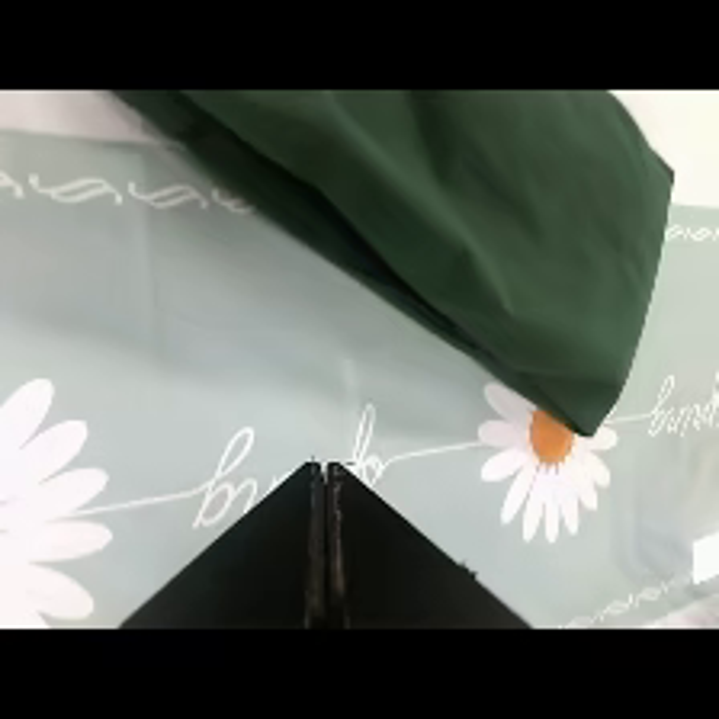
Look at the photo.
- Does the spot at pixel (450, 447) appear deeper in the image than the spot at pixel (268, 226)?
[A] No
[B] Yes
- [B] Yes
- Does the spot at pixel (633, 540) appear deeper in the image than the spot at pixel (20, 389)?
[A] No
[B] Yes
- [B] Yes
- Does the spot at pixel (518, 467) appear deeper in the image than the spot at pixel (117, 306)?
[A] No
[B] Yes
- [B] Yes
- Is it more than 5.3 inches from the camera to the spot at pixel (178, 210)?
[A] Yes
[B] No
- [A] Yes
